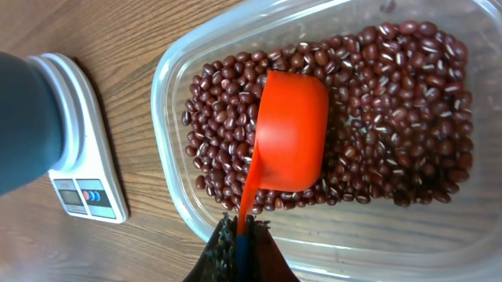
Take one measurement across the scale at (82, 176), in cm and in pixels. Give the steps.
Real size ≈ 21.6 cm
Edges: (49, 53), (95, 219)
Size in the image = √((95 - 49)² + (219 - 53)²) = 172 px
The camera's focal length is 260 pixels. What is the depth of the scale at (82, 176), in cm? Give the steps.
Distance = focal length × real size / size in the image = 260 × 21.6 / 172 = 32.7 cm
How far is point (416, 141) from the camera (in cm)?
12.6
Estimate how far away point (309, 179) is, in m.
0.12
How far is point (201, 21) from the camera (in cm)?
20.5
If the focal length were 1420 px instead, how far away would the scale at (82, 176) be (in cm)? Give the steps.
Distance = focal length × real size / size in the image = 1420 × 21.6 / 172 = 178.3 cm
